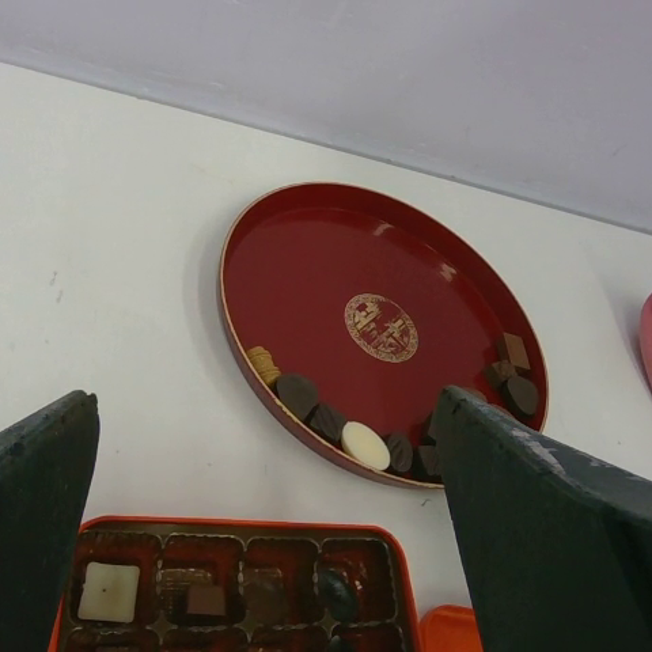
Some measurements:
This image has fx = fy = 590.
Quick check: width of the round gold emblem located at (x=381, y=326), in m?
I'd estimate 0.069 m.
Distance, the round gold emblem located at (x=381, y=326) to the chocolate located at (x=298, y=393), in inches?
approx 5.0 in
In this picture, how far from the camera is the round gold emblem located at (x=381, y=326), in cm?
50.1 cm or so.
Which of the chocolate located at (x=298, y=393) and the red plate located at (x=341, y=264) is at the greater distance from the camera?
The red plate, I'd say.
